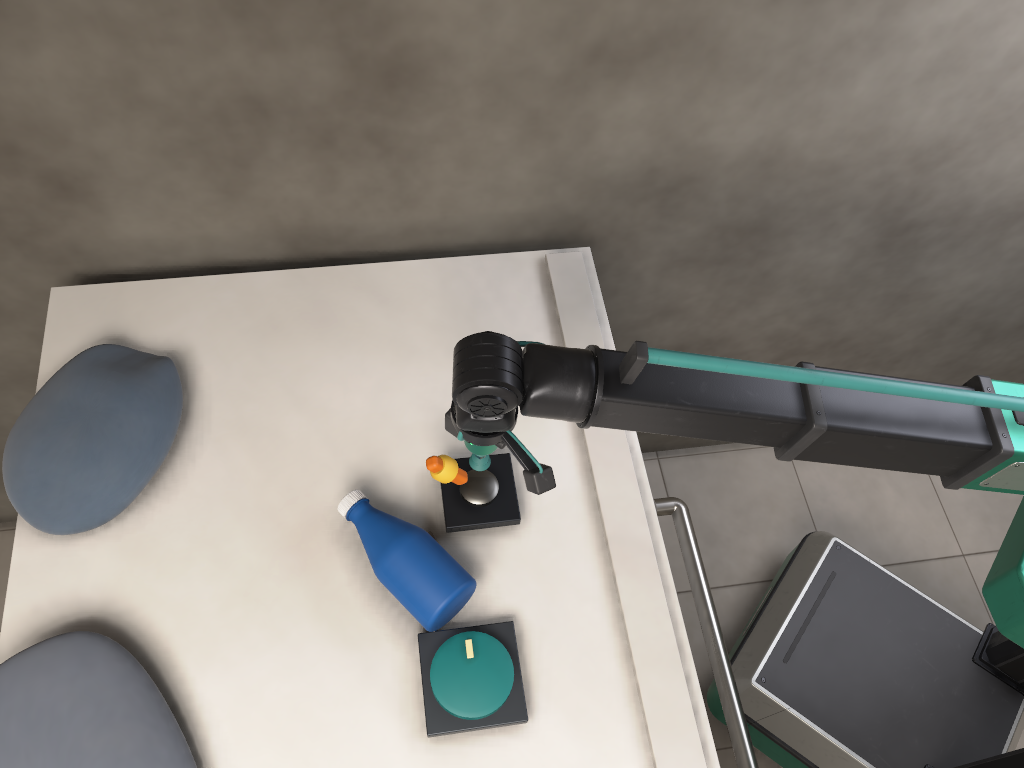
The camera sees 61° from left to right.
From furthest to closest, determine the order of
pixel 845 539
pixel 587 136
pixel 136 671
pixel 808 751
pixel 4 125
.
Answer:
pixel 845 539 > pixel 808 751 > pixel 587 136 > pixel 4 125 > pixel 136 671

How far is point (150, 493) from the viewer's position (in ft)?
3.819

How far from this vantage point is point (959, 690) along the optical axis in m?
1.797

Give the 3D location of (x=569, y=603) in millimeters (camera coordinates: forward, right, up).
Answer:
(1124, 74, -283)

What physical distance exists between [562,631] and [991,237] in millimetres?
1208

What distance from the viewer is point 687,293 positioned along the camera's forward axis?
1704 mm

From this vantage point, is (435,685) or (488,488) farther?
(488,488)

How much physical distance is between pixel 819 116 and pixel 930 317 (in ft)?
2.569

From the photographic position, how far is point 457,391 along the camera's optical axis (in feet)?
2.686

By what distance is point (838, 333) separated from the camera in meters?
1.926

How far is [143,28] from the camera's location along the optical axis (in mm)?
1047

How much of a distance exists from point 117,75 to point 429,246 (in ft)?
1.766

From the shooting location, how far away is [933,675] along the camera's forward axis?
71.25 inches

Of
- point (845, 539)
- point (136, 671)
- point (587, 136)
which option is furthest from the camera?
point (845, 539)

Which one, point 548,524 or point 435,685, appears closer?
point 435,685

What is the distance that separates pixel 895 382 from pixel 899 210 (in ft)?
2.772

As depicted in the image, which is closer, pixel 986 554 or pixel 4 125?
pixel 4 125

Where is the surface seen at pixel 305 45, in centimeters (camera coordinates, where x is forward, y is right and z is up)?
(110.1, -26.0, 42.7)

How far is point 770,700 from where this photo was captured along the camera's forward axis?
1.768 m

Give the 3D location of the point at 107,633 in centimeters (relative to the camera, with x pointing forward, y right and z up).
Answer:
(106.7, -49.5, -30.5)

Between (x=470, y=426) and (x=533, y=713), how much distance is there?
0.404 m

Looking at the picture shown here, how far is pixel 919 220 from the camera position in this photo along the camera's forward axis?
63.49 inches

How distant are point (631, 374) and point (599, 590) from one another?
0.418m
